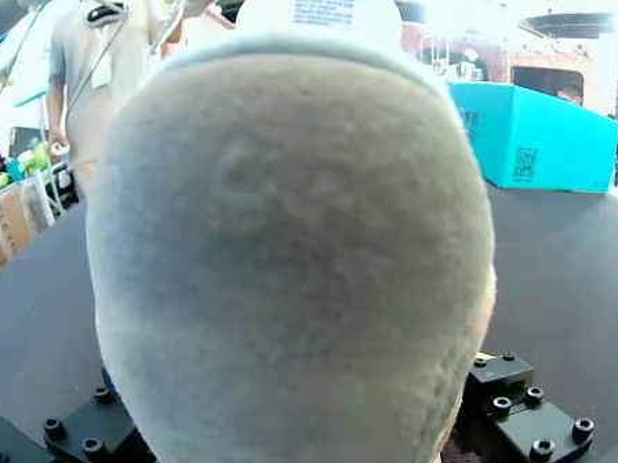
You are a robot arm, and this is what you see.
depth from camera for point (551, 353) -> 10.6 cm.
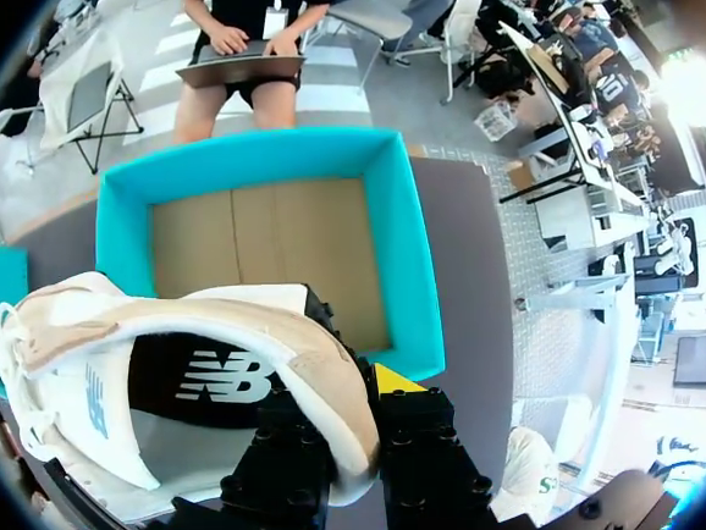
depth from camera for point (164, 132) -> 98.9 cm.
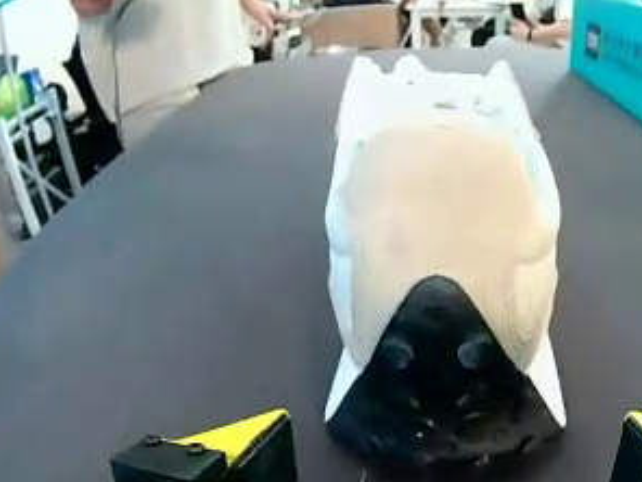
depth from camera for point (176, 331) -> 24.5 cm.
